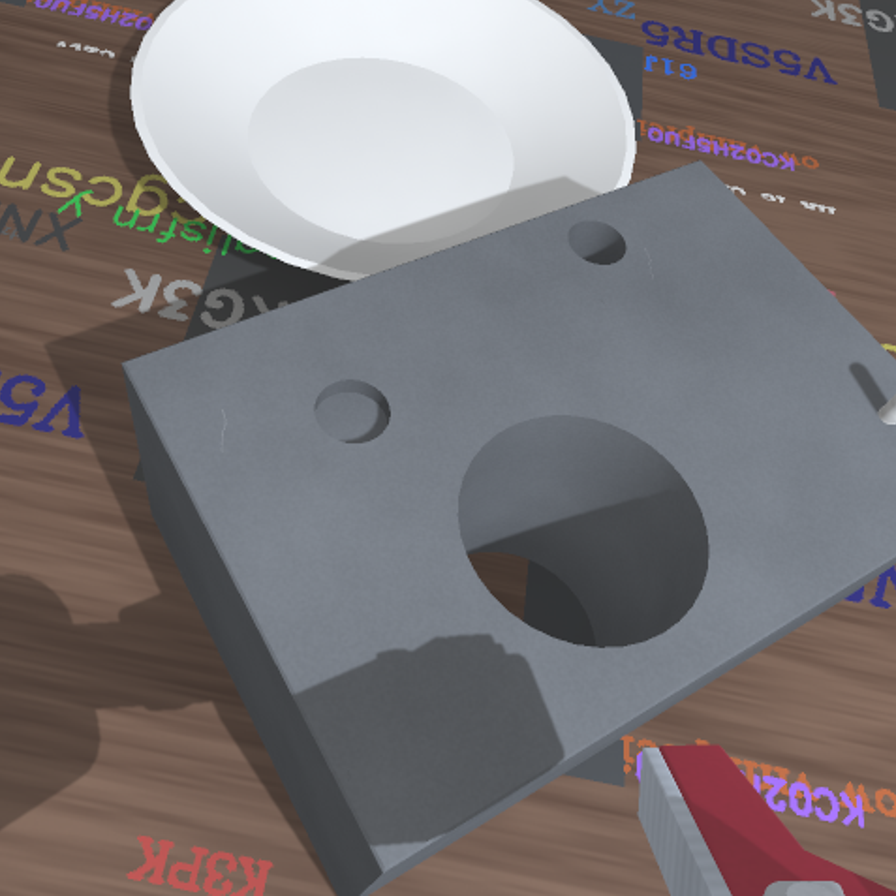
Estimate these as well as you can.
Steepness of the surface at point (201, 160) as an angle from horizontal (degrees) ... 35°
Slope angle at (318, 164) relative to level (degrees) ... 0°
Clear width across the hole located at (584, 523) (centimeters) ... 5 cm
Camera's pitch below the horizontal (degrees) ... 57°
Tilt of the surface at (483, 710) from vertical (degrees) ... 90°
